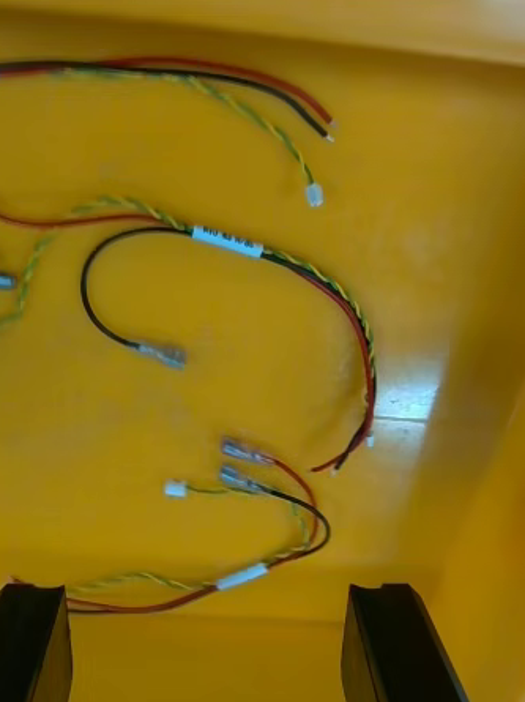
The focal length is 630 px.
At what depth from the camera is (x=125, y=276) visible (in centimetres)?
20.3

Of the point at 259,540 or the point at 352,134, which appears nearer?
the point at 352,134

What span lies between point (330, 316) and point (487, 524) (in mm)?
122

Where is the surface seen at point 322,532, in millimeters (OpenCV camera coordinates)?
(26, 79, 284)

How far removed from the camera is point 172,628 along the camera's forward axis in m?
0.308

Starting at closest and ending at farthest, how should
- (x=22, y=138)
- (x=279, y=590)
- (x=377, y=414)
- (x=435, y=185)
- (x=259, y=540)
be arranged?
(x=22, y=138), (x=435, y=185), (x=377, y=414), (x=259, y=540), (x=279, y=590)

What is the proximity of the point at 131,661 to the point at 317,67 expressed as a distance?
0.878 ft

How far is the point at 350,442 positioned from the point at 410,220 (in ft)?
0.307

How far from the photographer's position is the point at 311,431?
0.819 ft

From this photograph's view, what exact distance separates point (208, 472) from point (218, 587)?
0.236ft

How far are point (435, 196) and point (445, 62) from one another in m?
0.040

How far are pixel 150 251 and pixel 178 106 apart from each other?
0.047 meters

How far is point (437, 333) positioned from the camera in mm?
228

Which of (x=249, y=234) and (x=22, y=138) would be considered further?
(x=249, y=234)

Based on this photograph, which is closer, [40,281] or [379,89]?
[379,89]

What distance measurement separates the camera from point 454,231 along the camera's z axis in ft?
0.676

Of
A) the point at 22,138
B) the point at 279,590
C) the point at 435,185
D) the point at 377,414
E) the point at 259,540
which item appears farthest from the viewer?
the point at 279,590

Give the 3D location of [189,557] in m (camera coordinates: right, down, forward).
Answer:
(-0.033, 0.092, 0.285)

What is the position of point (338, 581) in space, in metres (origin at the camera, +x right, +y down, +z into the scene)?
(0.035, 0.107, 0.304)

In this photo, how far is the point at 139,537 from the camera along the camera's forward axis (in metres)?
0.276

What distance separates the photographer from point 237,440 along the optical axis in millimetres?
249

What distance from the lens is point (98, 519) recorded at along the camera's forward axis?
0.268 meters

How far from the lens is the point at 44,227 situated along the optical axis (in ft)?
0.616
